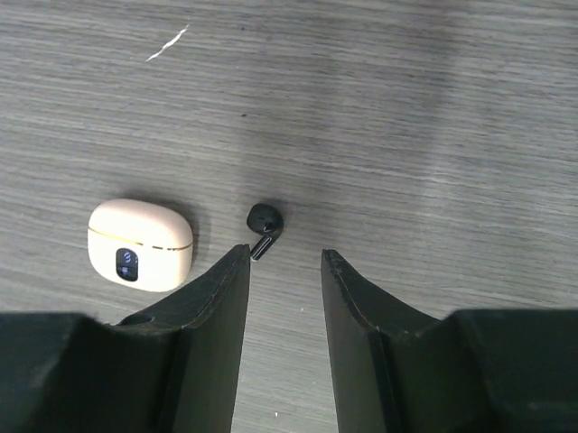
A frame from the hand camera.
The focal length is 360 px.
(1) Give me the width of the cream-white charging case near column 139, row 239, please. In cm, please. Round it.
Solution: about 5 centimetres
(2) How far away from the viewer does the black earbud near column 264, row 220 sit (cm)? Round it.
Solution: about 17 centimetres
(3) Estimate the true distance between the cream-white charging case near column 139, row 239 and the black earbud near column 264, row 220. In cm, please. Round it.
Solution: about 6 centimetres
